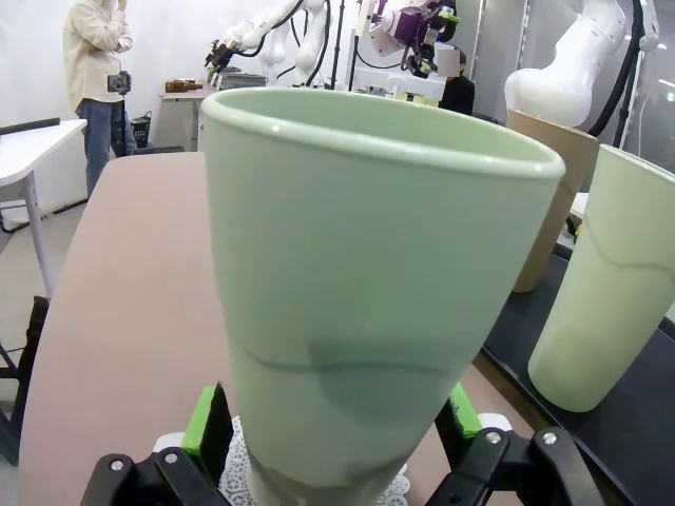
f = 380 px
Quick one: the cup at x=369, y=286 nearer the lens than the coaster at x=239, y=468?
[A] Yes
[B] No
[A]
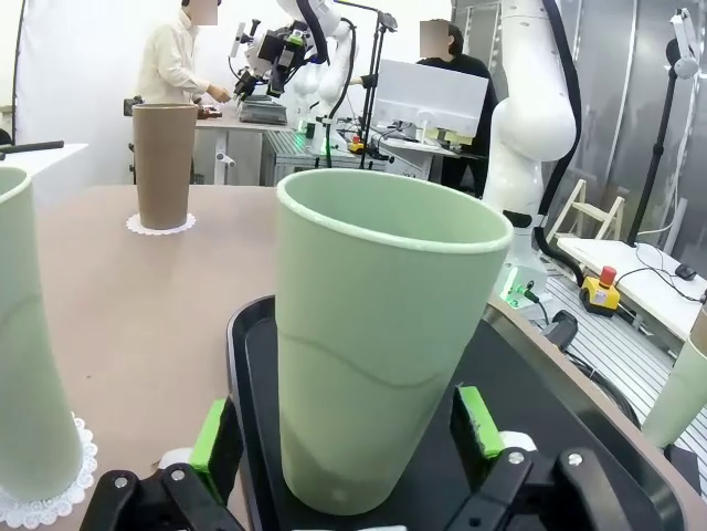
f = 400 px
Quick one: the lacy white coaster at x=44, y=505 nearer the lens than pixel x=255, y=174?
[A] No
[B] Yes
[B]
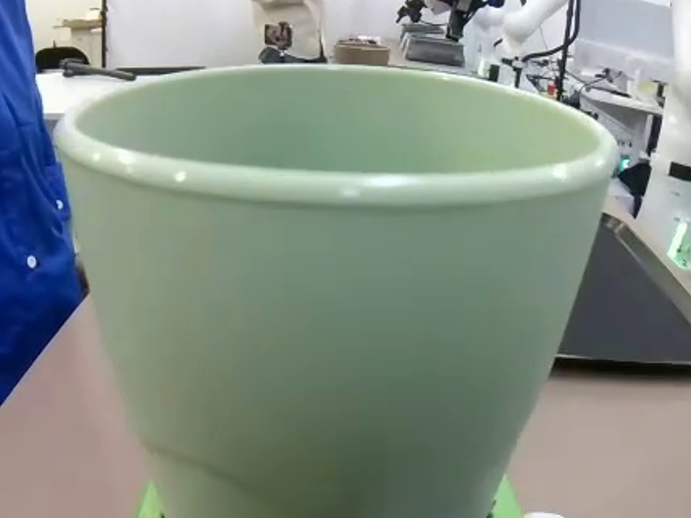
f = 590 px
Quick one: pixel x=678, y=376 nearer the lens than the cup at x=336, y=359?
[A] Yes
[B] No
[B]
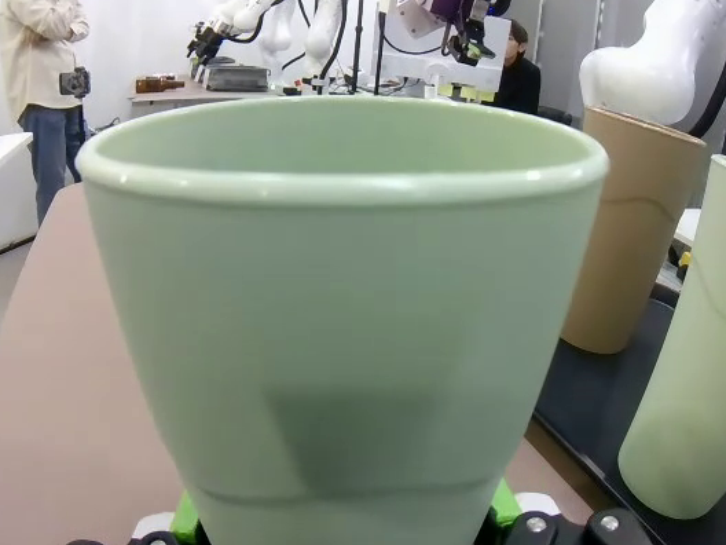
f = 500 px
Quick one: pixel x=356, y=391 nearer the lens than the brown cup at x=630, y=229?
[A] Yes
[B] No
[A]
